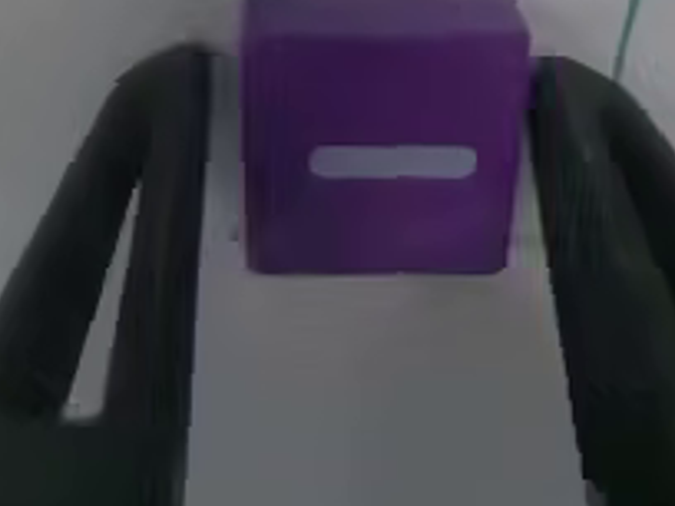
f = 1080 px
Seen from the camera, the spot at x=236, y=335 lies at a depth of 147 mm.
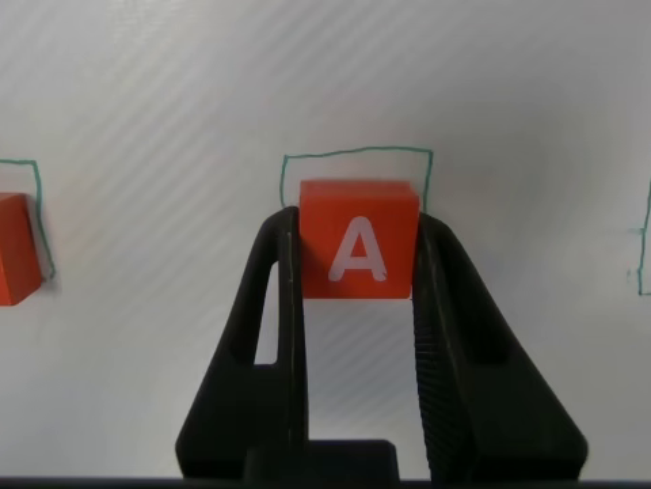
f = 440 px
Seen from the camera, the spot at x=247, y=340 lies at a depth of 84 mm.
